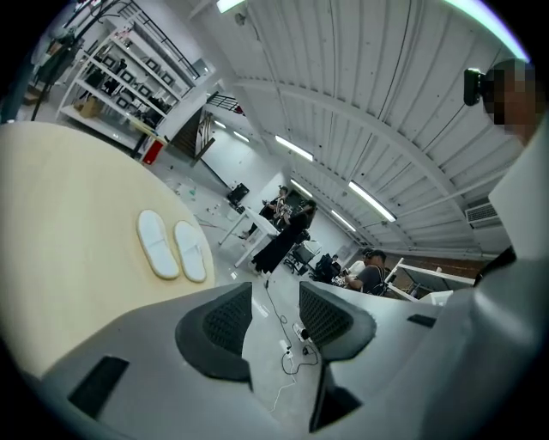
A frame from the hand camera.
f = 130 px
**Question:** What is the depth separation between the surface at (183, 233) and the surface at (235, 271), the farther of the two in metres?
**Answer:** 1.44 meters.

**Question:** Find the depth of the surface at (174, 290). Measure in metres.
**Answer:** 0.27 meters.

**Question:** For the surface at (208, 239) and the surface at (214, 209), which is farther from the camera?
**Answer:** The surface at (214, 209).

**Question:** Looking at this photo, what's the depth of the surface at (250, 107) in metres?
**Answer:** 3.24 meters.

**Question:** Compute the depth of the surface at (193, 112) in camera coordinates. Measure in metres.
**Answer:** 3.38 meters.

